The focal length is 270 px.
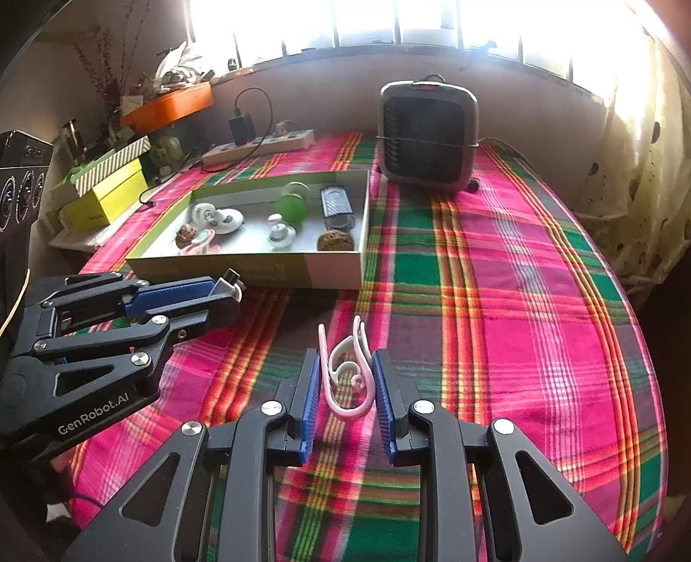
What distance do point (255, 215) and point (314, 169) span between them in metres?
0.141

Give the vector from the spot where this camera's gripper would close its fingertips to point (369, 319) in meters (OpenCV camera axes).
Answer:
(0.016, -0.017, 0.048)

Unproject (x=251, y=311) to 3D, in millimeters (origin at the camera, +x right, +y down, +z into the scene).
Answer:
(-69, 16, 192)

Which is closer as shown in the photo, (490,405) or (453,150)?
(490,405)

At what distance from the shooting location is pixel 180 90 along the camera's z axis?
40.6cm

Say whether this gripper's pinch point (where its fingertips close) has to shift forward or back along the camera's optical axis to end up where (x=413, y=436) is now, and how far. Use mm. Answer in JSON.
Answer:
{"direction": "back", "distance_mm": 60}

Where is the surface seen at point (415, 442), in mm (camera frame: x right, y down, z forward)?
(21, 45, 67)

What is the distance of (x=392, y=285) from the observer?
196mm

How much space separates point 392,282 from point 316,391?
0.120 m

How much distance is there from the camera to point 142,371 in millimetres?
70

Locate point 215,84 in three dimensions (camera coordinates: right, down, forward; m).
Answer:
(-0.353, -0.566, 0.504)

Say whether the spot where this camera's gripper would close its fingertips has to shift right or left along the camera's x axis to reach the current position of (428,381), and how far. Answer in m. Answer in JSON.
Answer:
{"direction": "right", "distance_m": 0.048}

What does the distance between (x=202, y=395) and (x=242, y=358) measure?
3.8 cm

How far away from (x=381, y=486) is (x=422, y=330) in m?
0.099

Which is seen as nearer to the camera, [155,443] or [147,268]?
[155,443]

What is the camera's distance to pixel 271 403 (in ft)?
0.260

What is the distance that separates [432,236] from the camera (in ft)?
0.754

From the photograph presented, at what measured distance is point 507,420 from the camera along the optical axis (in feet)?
0.212

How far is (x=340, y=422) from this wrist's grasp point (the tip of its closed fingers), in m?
0.035

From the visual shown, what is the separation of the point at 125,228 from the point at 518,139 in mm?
823

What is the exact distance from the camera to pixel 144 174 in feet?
1.676

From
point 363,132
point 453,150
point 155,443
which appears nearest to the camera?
point 155,443

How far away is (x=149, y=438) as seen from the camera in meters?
0.121

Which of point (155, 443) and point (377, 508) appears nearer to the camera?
point (377, 508)

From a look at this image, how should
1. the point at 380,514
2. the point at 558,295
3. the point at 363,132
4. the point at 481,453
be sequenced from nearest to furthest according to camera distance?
the point at 481,453
the point at 380,514
the point at 558,295
the point at 363,132

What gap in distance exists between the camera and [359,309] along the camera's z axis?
0.184 meters

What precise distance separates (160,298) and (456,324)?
182 millimetres
